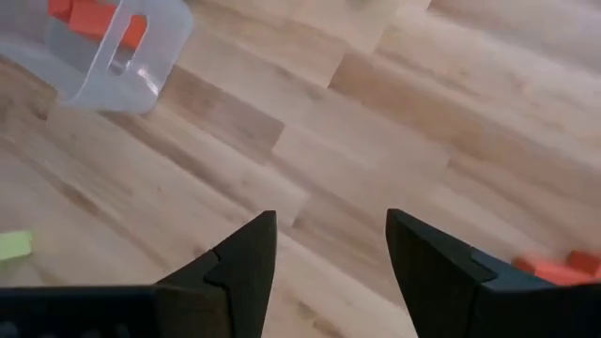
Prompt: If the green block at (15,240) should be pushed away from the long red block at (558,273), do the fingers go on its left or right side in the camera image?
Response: right

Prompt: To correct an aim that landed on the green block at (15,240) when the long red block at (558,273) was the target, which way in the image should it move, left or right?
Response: right

